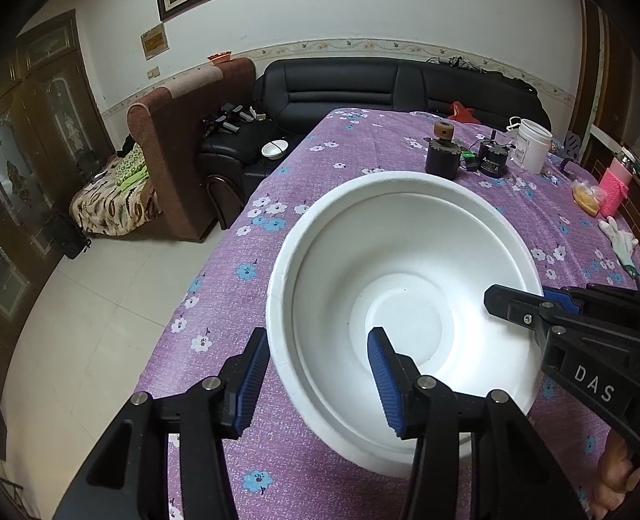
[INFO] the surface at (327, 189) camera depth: 35.7 cm
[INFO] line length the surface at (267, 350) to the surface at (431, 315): 10.3 cm
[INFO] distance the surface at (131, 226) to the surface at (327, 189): 160.4 cm
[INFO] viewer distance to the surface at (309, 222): 11.9 cm
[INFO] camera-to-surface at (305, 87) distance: 125.3 cm
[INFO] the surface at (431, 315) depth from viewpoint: 14.7 cm
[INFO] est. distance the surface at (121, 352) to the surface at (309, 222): 147.0 cm
